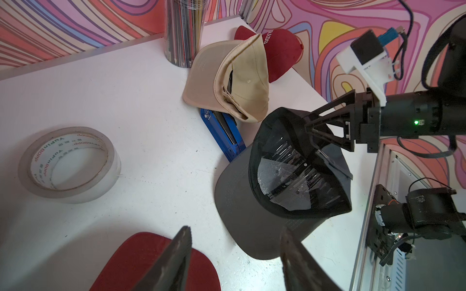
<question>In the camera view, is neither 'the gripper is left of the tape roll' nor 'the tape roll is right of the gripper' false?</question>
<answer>no</answer>
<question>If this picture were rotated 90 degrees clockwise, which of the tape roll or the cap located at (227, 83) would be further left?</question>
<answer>the tape roll</answer>
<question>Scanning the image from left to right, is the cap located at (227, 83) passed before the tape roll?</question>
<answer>no</answer>
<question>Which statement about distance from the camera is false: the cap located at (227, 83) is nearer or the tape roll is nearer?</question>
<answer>the cap is nearer</answer>
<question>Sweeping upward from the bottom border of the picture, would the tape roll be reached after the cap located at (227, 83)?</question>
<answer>no</answer>
